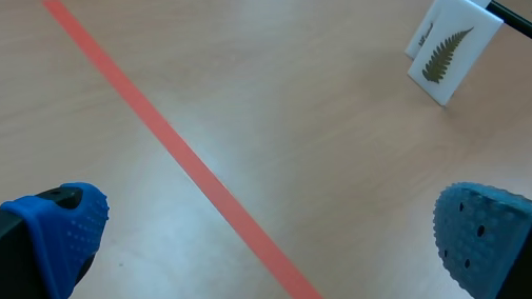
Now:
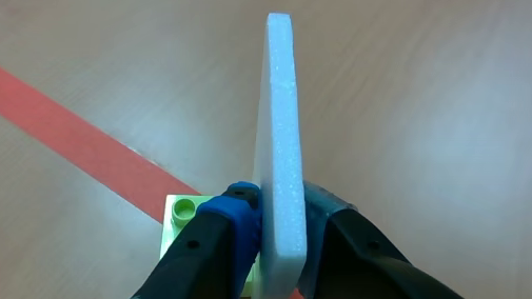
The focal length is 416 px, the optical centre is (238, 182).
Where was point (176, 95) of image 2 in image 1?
[249, 159]
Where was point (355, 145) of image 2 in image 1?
[329, 211]
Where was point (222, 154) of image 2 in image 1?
[263, 193]
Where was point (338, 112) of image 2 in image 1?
[326, 193]
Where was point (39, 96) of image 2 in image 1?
[184, 138]
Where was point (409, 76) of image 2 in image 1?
[370, 187]
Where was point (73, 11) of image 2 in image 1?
[210, 101]
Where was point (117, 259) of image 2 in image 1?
[202, 222]
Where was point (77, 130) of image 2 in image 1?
[198, 160]
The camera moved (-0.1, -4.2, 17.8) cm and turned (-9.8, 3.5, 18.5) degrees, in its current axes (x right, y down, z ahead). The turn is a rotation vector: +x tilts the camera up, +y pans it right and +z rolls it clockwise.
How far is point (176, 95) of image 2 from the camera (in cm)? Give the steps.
In image 1: (249, 159)
Lens distortion: small
With the camera's turn undone = (249, 159) rotated by (9.8, -3.5, -18.5) degrees = (204, 89)
Shift in x = 204 − 176 = 28 px
Pixels from centre = 204 − 238 = -34 px
Depth = (focal length × move right − pixels from centre × move ahead) / shift = (416 × (-0.1) − (-34) × 17.8) / 28 = (-41.6 − (-605.2)) / 28 = 563.6 / 28 = 20.1 cm
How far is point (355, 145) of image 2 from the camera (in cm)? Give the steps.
In image 1: (329, 211)
Lens distortion: small
With the camera's turn undone = (329, 211) rotated by (9.8, -3.5, -18.5) degrees = (297, 115)
Shift in x = 297 − 355 = -58 px
Pixels from centre = 297 − 238 = 59 px
Depth = (focal length × move right − pixels from centre × move ahead) / shift = (416 × (-0.1) − 59 × 17.8) / (-58) = (-41.6 − 1050.2) / (-58) = -1091.8 / (-58) = 18.8 cm
